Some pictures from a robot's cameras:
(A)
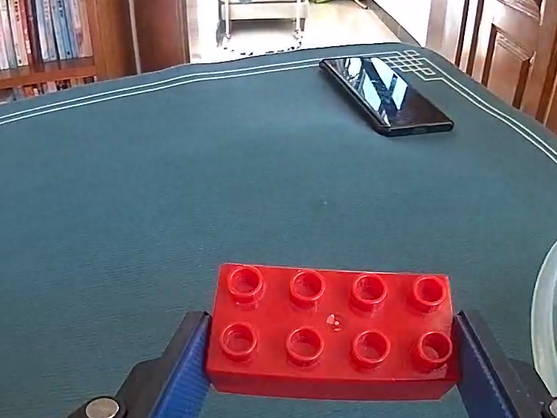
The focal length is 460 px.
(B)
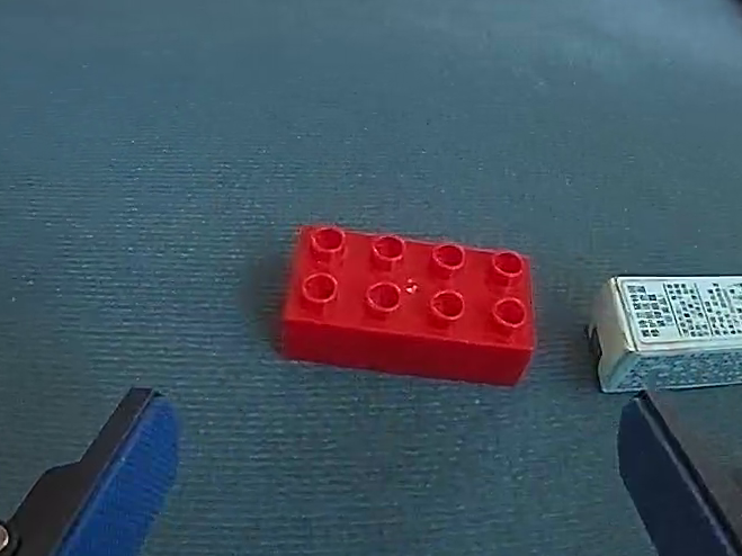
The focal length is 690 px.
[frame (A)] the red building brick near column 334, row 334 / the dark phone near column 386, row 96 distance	35 centimeters
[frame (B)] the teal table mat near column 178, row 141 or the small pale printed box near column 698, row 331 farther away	The teal table mat
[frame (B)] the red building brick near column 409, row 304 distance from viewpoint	17 centimeters
